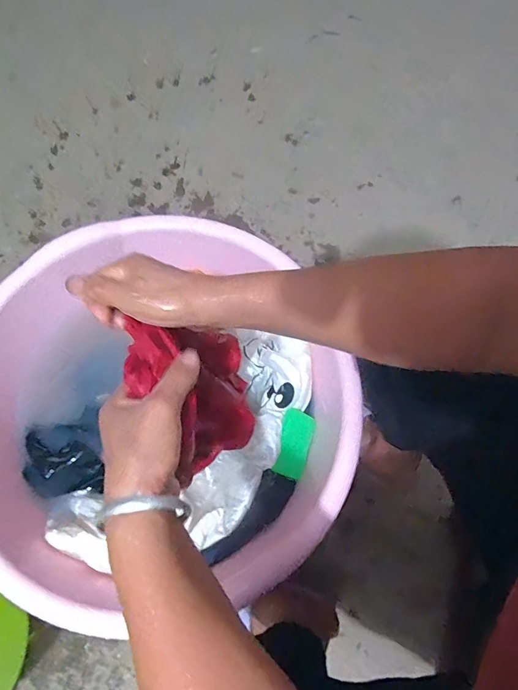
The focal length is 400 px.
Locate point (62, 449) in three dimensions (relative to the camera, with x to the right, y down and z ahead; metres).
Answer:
(-0.308, 0.165, 0.622)

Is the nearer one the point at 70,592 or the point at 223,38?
the point at 70,592

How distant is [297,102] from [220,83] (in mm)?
216

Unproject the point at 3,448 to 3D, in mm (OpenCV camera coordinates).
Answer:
(-380, 154, 588)

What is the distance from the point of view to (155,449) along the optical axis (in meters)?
0.268

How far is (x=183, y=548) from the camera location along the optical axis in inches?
10.02

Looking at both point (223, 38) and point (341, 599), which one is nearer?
point (341, 599)

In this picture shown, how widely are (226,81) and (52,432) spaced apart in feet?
3.155

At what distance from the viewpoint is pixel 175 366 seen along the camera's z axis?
31.4 centimetres

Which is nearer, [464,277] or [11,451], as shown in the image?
[464,277]

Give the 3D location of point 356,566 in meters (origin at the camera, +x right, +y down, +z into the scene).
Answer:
(0.163, 0.374, 0.666)

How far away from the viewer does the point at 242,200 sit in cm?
90.7

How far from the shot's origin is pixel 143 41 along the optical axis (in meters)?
1.045

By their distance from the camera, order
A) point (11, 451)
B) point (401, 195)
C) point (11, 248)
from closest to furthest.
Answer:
point (11, 451)
point (11, 248)
point (401, 195)

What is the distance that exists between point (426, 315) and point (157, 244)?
0.476m

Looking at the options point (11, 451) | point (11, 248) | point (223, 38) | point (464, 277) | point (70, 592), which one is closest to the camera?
point (464, 277)

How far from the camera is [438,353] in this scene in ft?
1.018

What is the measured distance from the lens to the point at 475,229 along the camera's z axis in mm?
884

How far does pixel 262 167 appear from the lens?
948mm

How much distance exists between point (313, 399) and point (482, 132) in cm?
80.4

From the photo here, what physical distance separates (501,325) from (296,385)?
0.394 m

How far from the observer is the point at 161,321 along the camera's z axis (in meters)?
0.327

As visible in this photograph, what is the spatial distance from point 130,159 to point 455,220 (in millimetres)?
773
